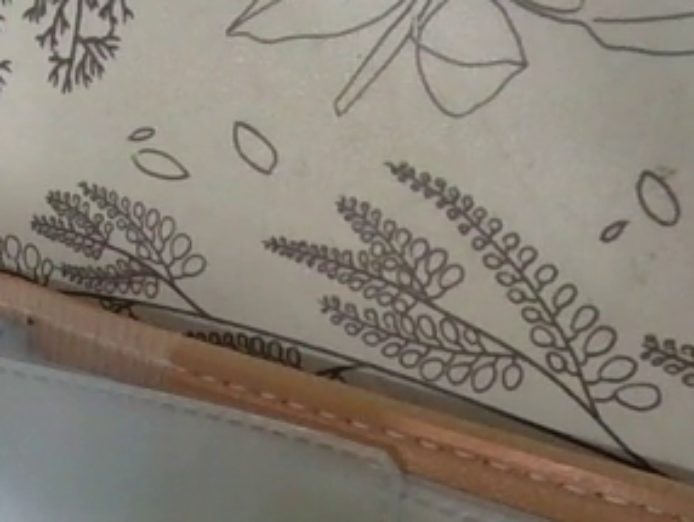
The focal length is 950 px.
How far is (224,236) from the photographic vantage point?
0.300 ft

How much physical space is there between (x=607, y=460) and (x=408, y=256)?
0.079ft

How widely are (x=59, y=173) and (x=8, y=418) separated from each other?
0.086 feet

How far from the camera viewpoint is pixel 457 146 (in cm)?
8.3

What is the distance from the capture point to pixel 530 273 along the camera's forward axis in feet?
0.270

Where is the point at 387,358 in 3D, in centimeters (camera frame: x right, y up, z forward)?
(0.3, -0.9, 8.8)

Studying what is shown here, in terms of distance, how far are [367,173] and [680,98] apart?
0.99 inches

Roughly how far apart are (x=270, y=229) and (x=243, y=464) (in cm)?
2.2

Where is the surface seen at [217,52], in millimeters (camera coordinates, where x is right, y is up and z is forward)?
(-12, 19, 89)

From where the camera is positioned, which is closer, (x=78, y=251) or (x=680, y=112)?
(x=680, y=112)

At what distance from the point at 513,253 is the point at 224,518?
0.121 feet

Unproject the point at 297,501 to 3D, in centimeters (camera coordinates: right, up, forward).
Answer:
(-0.5, -2.2, 8.8)

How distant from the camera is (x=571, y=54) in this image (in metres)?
0.079

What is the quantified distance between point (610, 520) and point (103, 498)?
48mm

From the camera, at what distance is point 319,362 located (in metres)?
0.090

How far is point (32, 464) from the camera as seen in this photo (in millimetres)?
95

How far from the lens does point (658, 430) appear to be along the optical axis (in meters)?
0.081

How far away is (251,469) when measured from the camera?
0.290 feet

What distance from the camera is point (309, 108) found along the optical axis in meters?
0.087
